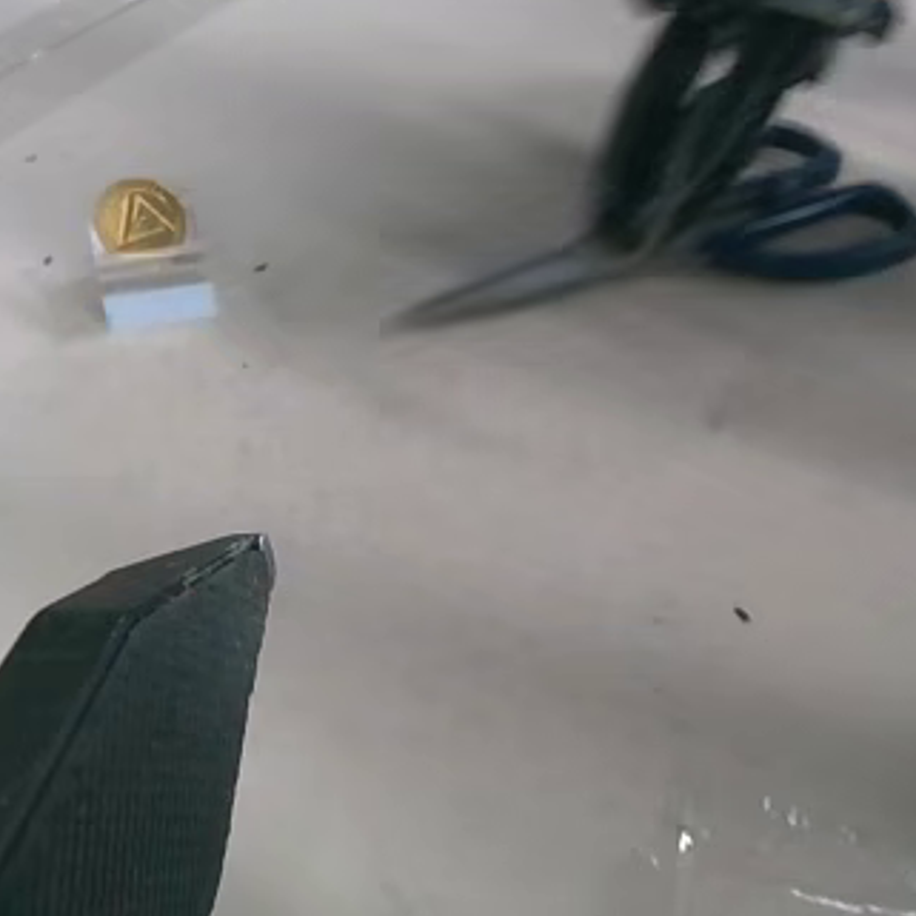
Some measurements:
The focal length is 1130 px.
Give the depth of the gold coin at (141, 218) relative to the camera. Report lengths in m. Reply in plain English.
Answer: The range from the camera to the gold coin at (141, 218) is 0.296 m.
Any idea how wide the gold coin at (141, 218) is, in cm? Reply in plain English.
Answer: A grasp on the gold coin at (141, 218) requires a jaw opening of about 2.3 cm.
